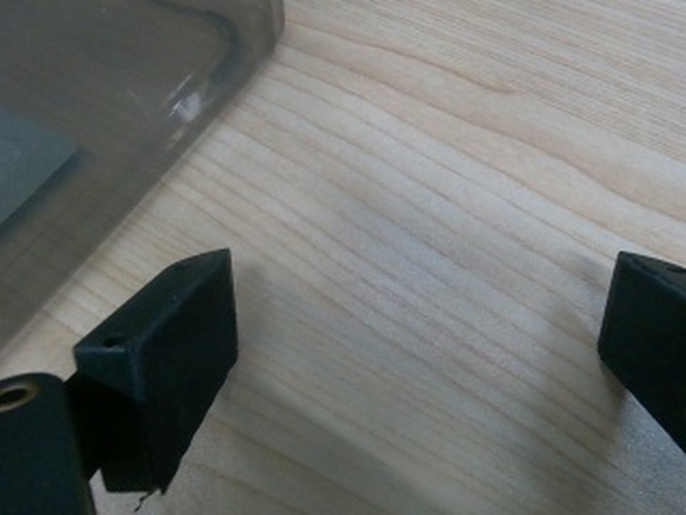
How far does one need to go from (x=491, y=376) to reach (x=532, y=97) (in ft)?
0.274

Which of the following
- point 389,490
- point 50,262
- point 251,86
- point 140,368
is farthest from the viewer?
point 251,86

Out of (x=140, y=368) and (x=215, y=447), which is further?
(x=215, y=447)

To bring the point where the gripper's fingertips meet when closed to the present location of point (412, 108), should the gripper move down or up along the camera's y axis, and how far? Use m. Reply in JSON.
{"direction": "up", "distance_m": 0.049}

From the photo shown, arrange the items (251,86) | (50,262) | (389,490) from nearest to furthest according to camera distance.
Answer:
(389,490), (50,262), (251,86)

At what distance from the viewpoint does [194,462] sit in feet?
0.305

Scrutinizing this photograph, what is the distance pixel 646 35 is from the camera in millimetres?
142

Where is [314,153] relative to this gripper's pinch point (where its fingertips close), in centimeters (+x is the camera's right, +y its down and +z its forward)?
(-2.4, -3.5, 1.5)

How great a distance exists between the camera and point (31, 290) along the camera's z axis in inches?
4.42

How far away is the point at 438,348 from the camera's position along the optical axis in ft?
0.328

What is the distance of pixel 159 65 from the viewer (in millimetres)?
146

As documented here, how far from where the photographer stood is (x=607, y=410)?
0.301ft

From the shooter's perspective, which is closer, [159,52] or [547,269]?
[547,269]

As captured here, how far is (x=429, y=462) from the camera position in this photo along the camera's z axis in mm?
90

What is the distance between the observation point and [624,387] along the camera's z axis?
3.68 inches

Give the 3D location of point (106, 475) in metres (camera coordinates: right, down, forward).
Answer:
(-0.032, 0.030, 0.066)

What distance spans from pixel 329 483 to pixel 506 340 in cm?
4.7

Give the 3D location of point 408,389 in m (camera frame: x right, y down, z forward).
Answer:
(0.014, 0.028, 0.097)

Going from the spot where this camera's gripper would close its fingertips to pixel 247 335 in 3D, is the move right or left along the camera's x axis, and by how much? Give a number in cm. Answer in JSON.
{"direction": "left", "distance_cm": 3.7}

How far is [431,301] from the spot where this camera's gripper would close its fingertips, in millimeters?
9

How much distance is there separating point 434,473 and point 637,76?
5.04 inches

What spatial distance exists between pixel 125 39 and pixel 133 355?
130mm

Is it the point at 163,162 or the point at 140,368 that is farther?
the point at 163,162

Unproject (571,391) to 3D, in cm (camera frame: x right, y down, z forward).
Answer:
(4.8, 2.8, 9.4)

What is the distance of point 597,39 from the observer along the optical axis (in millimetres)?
142

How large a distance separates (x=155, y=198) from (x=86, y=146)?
0.092 ft

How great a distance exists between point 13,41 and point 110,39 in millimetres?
30
